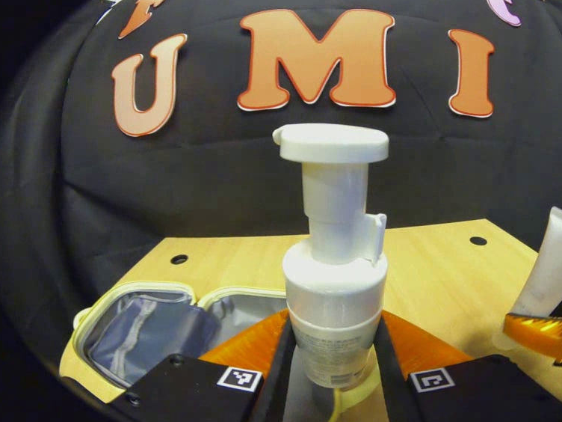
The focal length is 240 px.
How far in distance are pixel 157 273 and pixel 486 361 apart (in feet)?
2.153

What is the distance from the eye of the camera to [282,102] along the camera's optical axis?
51.8 cm

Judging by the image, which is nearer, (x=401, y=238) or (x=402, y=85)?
(x=402, y=85)

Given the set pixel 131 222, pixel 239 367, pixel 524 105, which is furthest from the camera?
pixel 131 222

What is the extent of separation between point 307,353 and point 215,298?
0.314 meters

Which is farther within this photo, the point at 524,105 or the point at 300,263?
the point at 524,105

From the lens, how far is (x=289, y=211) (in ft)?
2.199

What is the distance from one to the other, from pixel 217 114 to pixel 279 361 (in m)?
0.602

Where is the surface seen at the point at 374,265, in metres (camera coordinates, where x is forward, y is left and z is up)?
(0.090, -0.037, -0.026)

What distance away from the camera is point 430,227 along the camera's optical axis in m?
0.620

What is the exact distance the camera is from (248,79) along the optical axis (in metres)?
0.498

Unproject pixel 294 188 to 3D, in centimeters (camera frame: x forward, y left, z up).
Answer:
(63.5, -3.6, 6.9)

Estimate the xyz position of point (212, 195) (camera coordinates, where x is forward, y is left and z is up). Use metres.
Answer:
(0.669, 0.199, 0.048)

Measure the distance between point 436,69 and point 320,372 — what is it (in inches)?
27.56

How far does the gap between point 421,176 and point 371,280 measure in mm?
605

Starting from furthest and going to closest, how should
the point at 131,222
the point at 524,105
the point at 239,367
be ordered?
the point at 131,222, the point at 524,105, the point at 239,367

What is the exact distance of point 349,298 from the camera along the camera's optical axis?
3.35 inches

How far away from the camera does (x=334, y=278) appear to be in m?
0.087

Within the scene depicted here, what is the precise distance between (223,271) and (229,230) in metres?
0.202

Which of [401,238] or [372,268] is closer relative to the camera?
[372,268]

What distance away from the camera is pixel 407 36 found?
379 mm

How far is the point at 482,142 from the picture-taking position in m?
0.462

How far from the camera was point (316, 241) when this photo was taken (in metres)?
0.093
